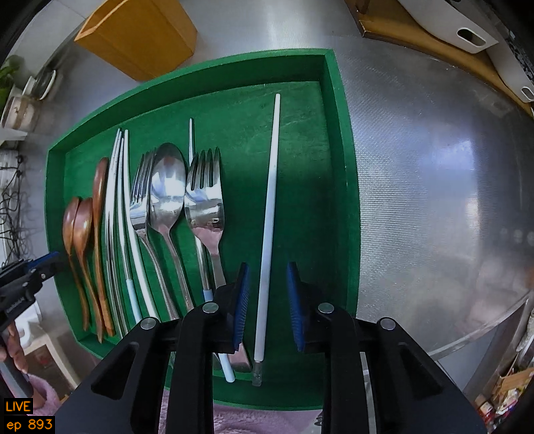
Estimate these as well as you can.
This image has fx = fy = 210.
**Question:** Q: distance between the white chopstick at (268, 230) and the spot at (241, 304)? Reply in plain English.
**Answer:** Around 5.9cm, point to point.

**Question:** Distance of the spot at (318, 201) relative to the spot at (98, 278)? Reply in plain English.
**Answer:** I'd say 22.5cm.

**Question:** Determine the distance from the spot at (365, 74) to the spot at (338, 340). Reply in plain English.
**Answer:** 19.0cm

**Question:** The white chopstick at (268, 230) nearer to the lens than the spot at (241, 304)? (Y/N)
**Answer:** N.

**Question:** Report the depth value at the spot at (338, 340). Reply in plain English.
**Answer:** 5.6cm, roughly.

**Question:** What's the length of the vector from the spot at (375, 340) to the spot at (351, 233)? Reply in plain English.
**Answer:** I'd say 5.5cm.

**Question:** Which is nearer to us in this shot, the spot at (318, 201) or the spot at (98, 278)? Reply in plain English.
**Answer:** I'd say the spot at (318, 201).

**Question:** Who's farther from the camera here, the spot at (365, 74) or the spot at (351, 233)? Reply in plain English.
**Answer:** the spot at (365, 74)

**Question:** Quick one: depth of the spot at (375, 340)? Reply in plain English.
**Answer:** The depth is 5.9cm.

